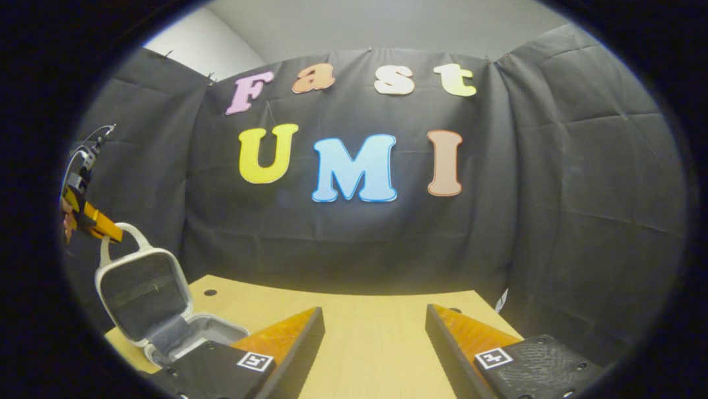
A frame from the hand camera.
Prompt: How far is the point at column 440, row 254 located from the point at column 336, row 132? (Unit: millimetres)
Response: 683

Prompt: distance from camera to the light wooden table at pixel column 374, row 371? (Unit: millimetres)
Response: 280

Prompt: Give me the direct distance from the point at column 422, row 291 to the light wooden table at pixel column 374, row 371. (Unit: millimetres)
Response: 487

Prompt: For my depth test, please say which of the point at column 336, row 132 and the point at column 293, row 342 is the farther object.
Response: point at column 336, row 132

Prompt: Measure how much further back the point at column 422, row 291 is relative to the point at column 460, row 301. (Unit: millimetres)
Response: 176

